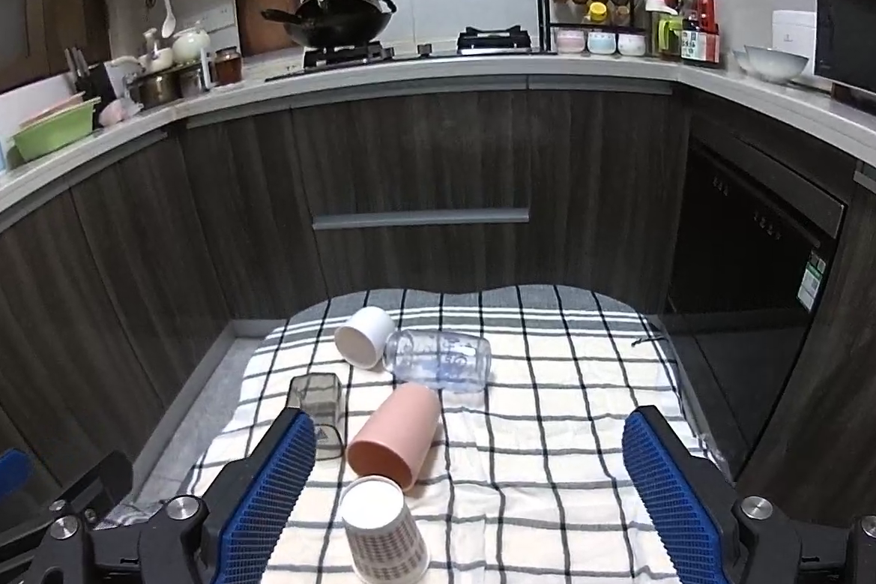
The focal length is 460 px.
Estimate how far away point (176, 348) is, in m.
1.12
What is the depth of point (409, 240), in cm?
124.3
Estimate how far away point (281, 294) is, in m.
1.36
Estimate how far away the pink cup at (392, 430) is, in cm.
44.7
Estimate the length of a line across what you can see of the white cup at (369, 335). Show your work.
Physical span ≈ 8.6 cm
Edges: (345, 360), (389, 316)
Span in the image = √((389 − 345)² + (360 − 316)²) = 62 px
